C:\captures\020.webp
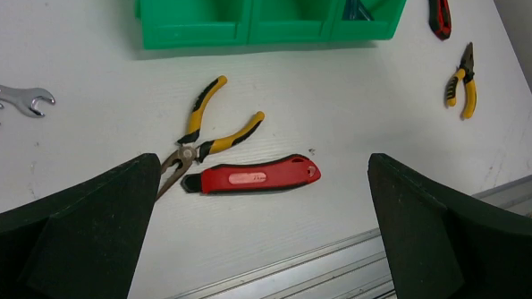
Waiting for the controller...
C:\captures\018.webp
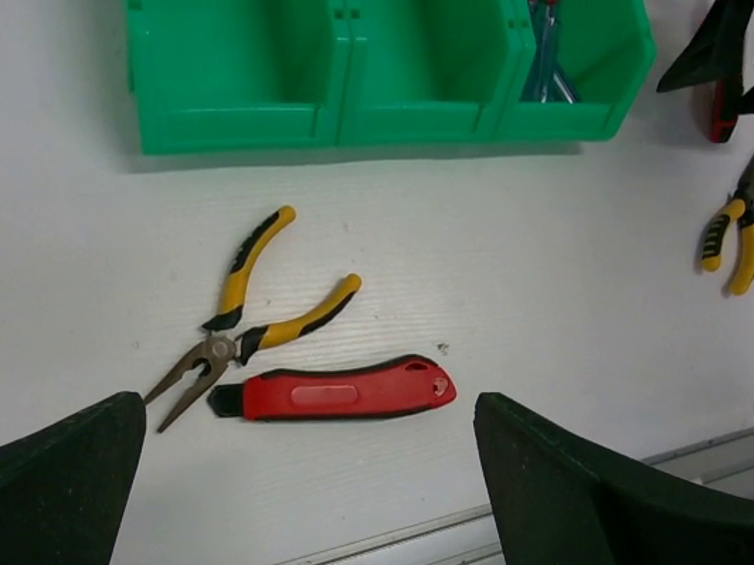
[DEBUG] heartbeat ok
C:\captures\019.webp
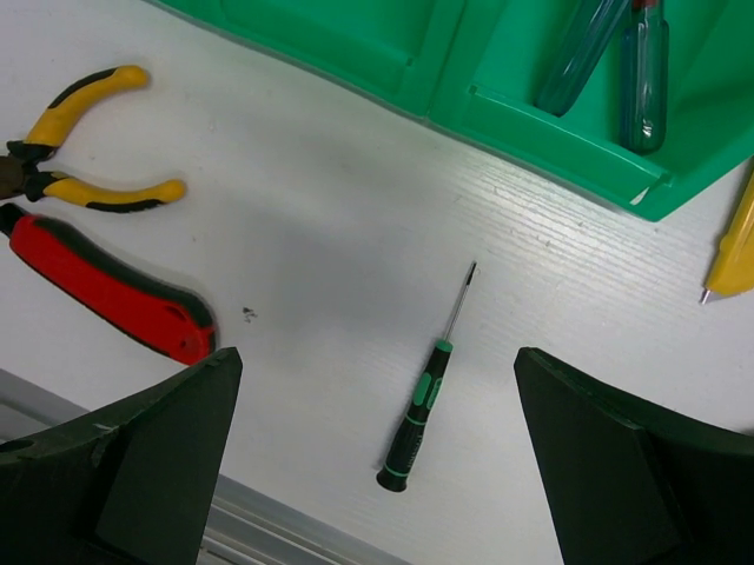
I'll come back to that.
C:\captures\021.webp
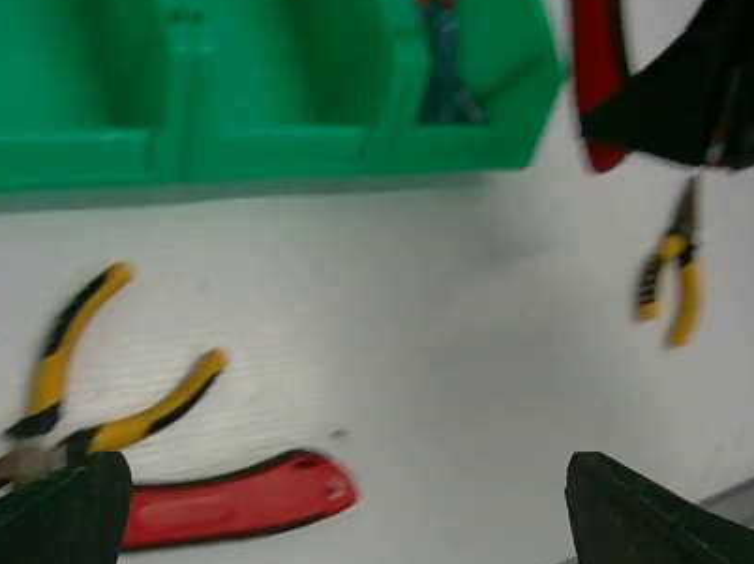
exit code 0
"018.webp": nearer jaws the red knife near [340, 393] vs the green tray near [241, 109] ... the red knife
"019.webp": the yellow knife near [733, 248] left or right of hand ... right
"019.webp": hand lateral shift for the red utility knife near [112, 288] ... left: 0.15 meters
